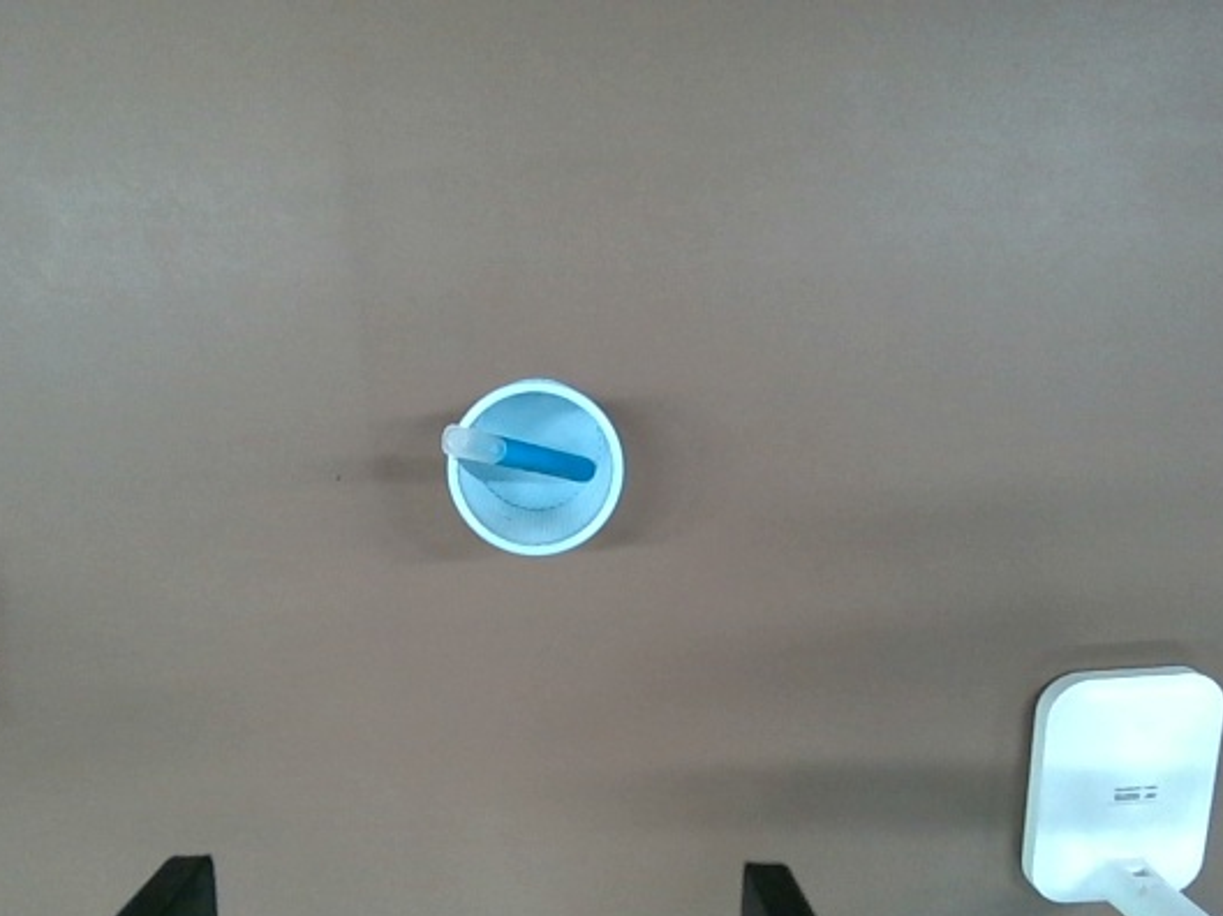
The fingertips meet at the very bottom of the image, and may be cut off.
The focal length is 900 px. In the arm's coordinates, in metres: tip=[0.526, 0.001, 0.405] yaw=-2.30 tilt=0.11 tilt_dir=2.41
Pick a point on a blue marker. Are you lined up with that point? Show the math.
Blue marker: at (523, 456)
Spot straight below the gripper: (520, 534)
Offset right in the picture: about 0.003 m
Offset up in the picture: about 0.042 m
Picture right, in the arm's axes = (cos(yaw), sin(yaw)) = (cos(-2.30), sin(-2.30)) = (-0.666, -0.746)
Picture up, in the arm's axes = (-sin(yaw), cos(yaw)) = (0.746, -0.666)
Move = offset right * picture right + offset up * picture up = 0.003 * (-0.666, -0.746) + 0.042 * (0.746, -0.666) = (0.029, -0.030) m
Target = tip + move = (0.526, 0.001) + (0.029, -0.030) = (0.555, -0.029) m
Distance to move = sqrt(0.029^2 + (-0.030)^2) = 0.042 m
Lined up (within 0.02 m)? 0.042 >= 0.02, so no
